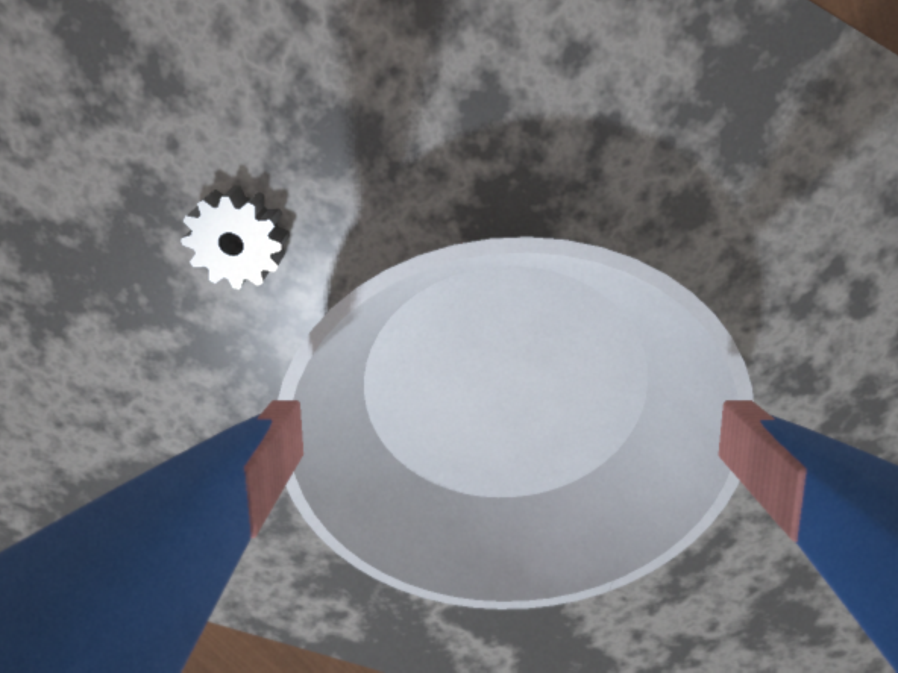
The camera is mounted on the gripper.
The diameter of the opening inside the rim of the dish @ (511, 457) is 13.7 centimetres.
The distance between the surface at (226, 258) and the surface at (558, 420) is 12.7 centimetres.
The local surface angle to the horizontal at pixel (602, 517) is 59 degrees.
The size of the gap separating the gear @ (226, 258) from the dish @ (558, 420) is 2.7 centimetres.
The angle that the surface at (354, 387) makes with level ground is 57 degrees.
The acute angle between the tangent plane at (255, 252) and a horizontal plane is 0 degrees.
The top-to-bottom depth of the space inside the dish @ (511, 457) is 3.2 centimetres.
